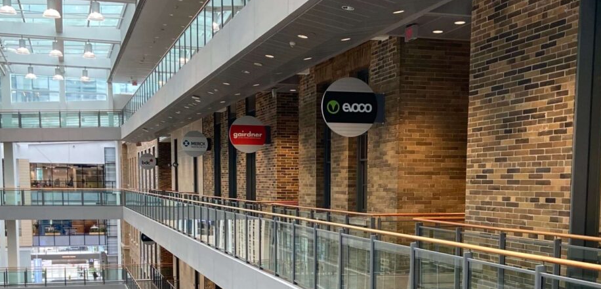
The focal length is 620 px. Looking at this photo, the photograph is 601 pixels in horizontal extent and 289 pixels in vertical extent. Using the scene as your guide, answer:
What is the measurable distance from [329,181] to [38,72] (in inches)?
1115

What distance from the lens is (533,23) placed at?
7.00m

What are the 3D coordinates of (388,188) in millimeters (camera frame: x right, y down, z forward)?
(1503, 751, 10595)

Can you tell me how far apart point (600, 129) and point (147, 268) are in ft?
84.1

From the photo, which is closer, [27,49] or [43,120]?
[27,49]

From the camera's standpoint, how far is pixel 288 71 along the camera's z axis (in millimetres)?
11676

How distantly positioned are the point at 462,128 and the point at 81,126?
25.4 metres

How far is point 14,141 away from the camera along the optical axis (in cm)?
3062

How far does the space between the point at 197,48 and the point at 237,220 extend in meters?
4.91

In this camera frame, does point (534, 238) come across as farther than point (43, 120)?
No

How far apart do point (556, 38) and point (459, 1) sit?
75.4 inches

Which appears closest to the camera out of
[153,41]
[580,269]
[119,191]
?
[580,269]

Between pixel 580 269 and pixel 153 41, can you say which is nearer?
pixel 580 269

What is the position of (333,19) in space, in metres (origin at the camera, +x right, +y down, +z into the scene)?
(0.41, -1.55, 7.63)

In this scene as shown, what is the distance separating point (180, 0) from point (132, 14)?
511 centimetres

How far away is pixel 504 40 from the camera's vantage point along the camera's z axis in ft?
24.6

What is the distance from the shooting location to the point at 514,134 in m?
7.31

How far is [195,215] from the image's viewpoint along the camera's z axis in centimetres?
1414

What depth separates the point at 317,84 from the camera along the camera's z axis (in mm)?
14076

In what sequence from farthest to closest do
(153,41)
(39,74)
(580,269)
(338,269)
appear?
(39,74)
(153,41)
(338,269)
(580,269)

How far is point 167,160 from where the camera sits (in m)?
33.9

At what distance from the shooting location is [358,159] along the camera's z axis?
12.6 metres

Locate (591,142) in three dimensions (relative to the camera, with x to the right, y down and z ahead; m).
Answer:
(3.10, -0.02, 6.49)
